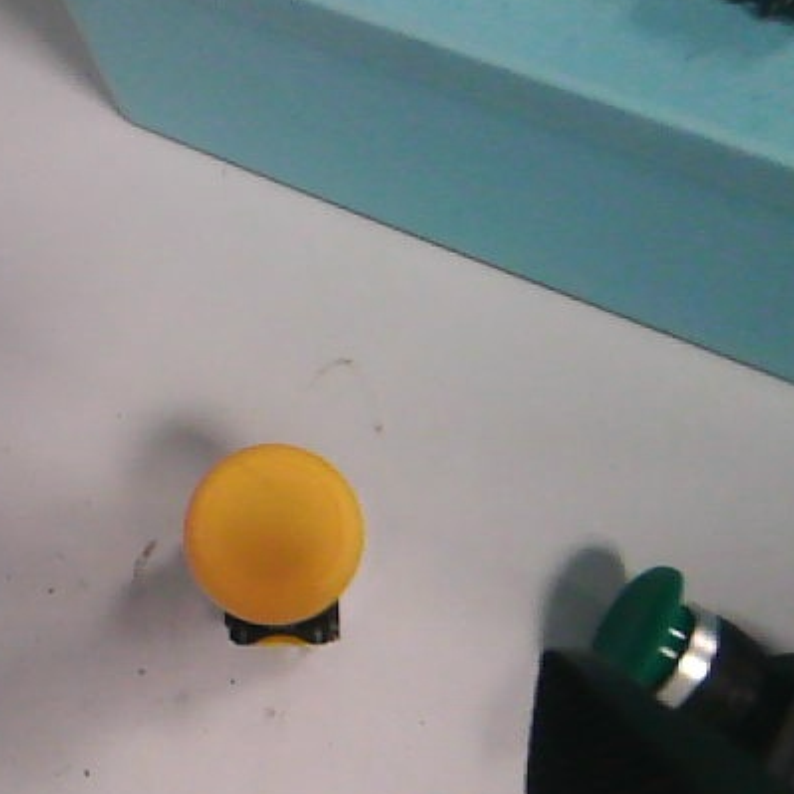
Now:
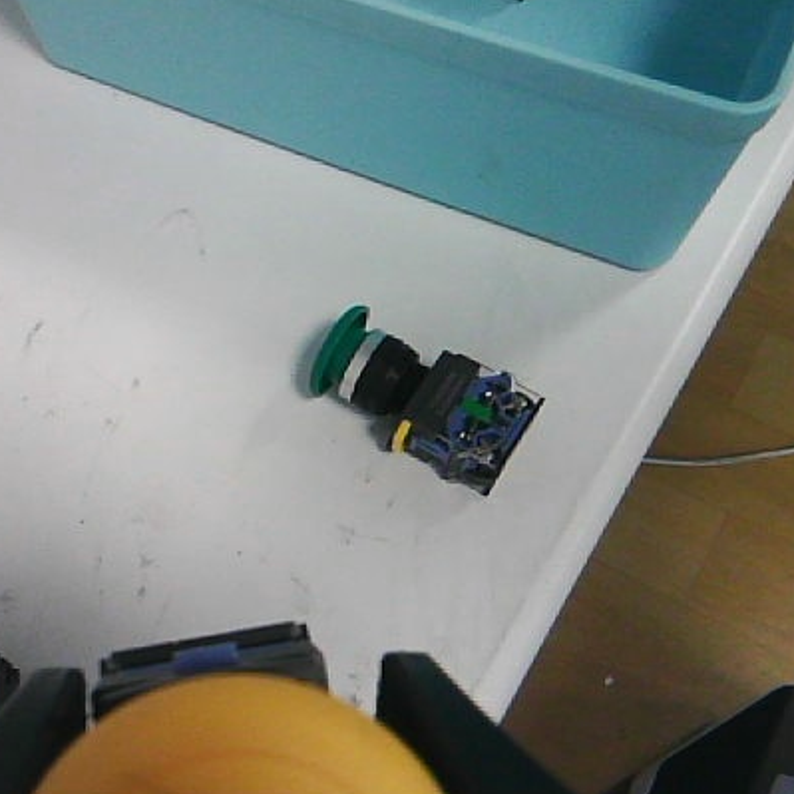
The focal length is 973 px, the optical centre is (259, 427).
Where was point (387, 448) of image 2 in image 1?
hidden
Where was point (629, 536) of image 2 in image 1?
hidden
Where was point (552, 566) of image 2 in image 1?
out of view
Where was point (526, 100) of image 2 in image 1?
out of view
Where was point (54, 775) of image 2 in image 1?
on the gripper
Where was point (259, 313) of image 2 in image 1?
[477, 534]
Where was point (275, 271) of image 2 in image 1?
[493, 465]
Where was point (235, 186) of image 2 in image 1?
[419, 322]
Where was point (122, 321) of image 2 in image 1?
hidden
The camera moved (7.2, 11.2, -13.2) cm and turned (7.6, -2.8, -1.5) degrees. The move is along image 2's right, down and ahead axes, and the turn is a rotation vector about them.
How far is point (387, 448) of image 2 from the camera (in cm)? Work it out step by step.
In image 1: hidden, so can't triangulate
Depth ≈ 36.1 cm
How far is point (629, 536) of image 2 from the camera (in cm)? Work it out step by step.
In image 1: hidden, so can't triangulate
Depth ≈ 110.0 cm
